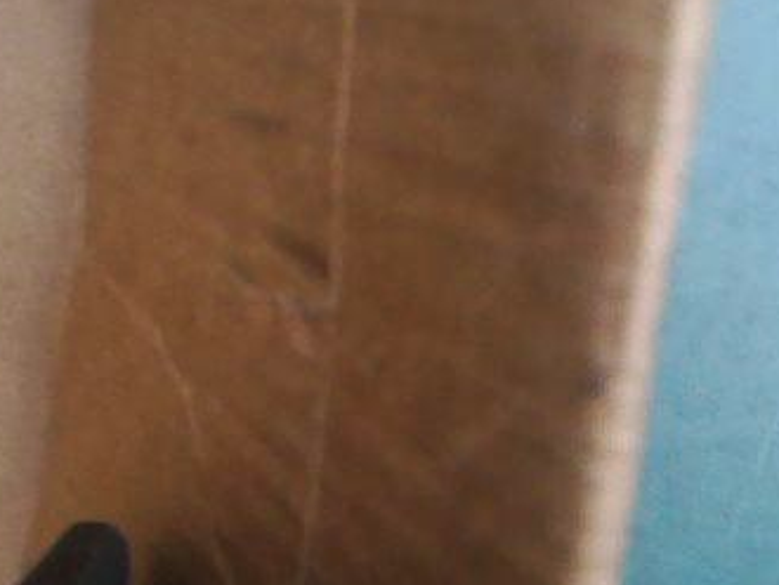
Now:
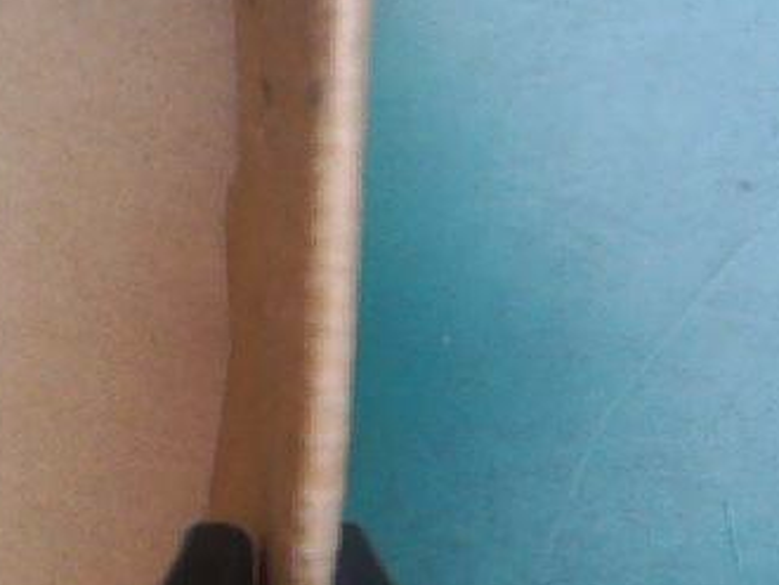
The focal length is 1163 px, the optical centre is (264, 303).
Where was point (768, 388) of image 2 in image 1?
out of view
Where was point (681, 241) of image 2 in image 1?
out of view
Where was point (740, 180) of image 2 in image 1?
out of view
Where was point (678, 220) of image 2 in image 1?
out of view
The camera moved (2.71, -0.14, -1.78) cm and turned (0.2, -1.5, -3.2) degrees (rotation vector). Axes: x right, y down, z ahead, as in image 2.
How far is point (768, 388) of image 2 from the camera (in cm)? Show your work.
In image 1: out of view, so can't triangulate
Depth by eye ≈ 18.9 cm
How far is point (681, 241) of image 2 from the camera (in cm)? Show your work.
In image 1: out of view, so can't triangulate
Depth by eye ≈ 18.6 cm
